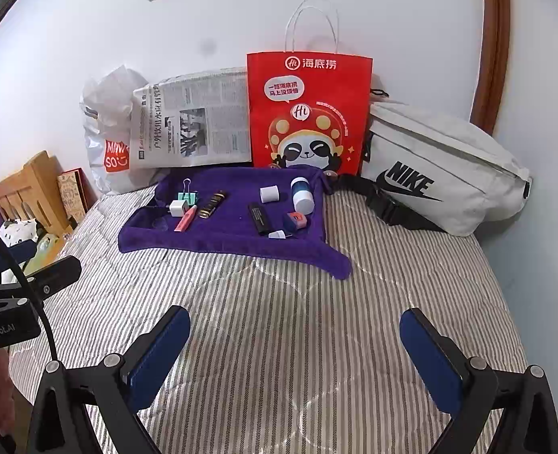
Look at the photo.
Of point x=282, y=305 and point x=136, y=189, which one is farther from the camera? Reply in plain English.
Point x=136, y=189.
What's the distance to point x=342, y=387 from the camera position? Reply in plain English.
Roughly 22.1cm from the viewpoint.
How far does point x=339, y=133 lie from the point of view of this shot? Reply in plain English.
44.6cm.
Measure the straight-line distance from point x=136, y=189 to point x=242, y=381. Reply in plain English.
I get 51.9cm.
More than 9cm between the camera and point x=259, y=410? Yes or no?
yes
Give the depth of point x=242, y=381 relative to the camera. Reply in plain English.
The depth is 23.3cm.
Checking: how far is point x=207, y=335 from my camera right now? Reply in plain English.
Around 27.8cm.
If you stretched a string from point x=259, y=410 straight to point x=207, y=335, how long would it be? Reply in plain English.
~11.4cm
